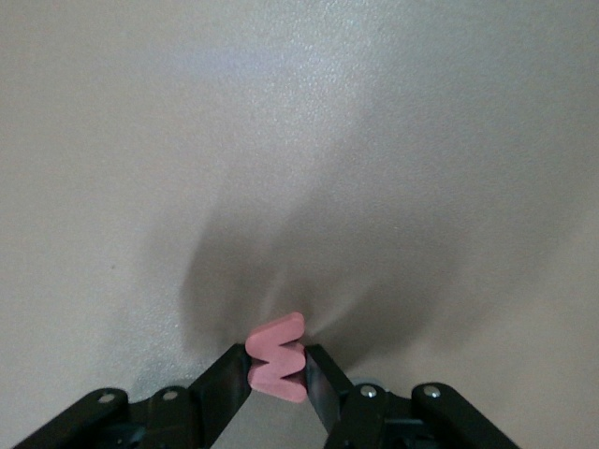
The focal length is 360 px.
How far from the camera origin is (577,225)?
0.143 meters

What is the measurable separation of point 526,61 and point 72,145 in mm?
179

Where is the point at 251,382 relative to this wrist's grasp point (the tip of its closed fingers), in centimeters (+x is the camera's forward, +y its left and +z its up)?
(-2.2, 0.9, -0.2)

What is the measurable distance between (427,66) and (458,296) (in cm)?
9.2

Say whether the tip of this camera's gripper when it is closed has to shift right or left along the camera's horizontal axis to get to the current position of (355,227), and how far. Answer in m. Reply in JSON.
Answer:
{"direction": "right", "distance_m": 0.032}

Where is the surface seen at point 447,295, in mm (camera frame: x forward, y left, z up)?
(148, -60, -28)

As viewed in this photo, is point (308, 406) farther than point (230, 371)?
Yes

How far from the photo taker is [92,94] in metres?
0.140

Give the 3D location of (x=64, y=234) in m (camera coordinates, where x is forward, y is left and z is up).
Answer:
(0.148, 0.098, -0.003)

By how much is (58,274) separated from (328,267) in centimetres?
11.3

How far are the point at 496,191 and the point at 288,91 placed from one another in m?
0.090

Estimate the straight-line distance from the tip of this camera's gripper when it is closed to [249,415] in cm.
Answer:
2.7

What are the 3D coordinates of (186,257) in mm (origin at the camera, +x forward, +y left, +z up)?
(148, 47, -13)

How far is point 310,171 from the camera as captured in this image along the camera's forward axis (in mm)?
143

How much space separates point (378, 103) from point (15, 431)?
21.0cm

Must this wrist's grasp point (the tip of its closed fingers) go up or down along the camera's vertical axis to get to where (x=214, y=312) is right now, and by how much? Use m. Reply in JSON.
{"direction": "up", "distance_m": 0.023}

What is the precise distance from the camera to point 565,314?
0.148m

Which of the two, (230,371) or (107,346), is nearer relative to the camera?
(230,371)

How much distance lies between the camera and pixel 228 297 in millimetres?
150

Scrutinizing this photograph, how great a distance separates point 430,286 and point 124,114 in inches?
5.52

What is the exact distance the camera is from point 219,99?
5.51 inches

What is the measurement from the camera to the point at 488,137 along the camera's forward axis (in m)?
0.140

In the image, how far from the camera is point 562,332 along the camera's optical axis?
14.9 cm

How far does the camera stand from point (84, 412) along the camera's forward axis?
0.100 metres
